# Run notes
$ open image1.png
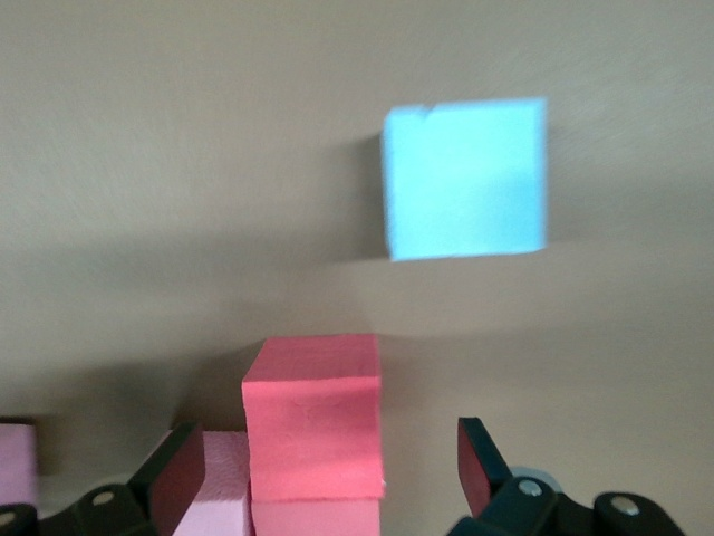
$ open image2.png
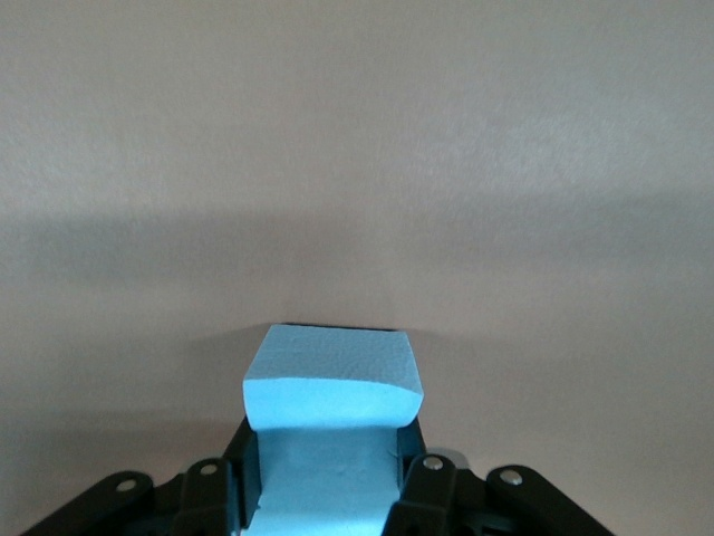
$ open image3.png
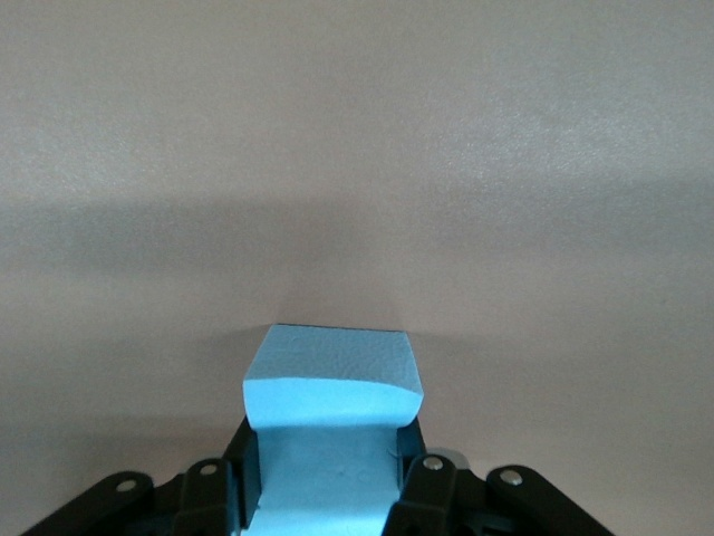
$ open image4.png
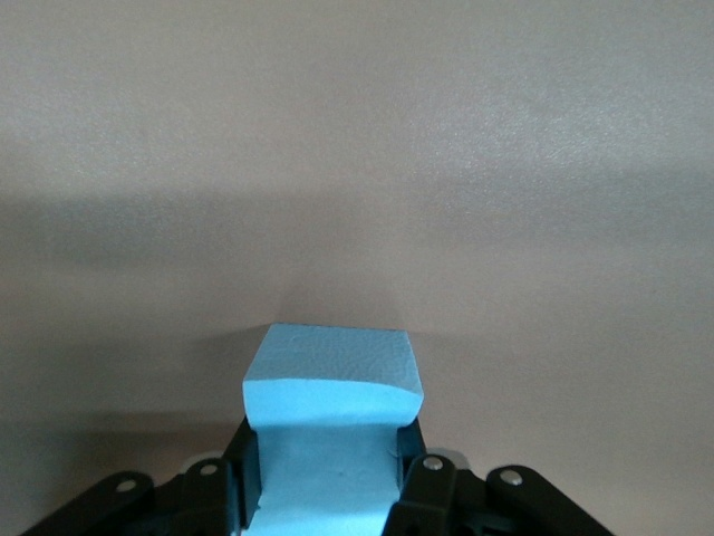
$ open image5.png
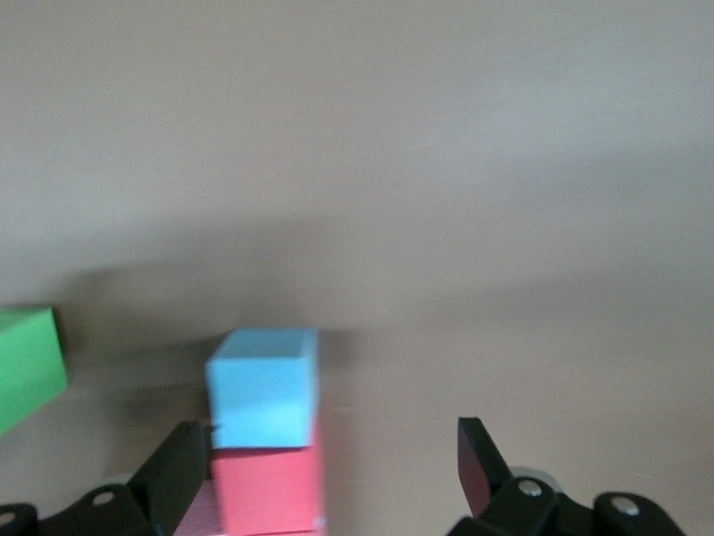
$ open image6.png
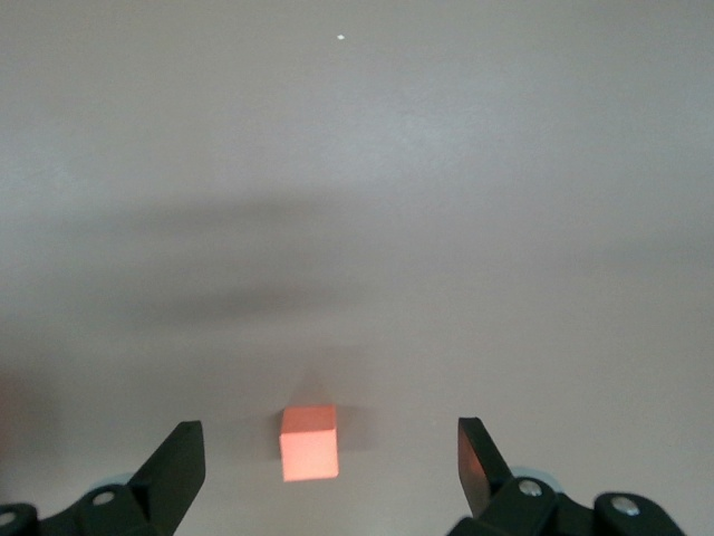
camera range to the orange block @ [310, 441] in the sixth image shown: 486 mm
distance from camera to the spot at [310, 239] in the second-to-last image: 313 mm
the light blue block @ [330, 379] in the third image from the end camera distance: 136 mm
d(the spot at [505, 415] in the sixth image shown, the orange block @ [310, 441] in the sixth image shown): 258 mm
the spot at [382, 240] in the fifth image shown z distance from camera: 314 mm
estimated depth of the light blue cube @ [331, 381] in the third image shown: 136 mm
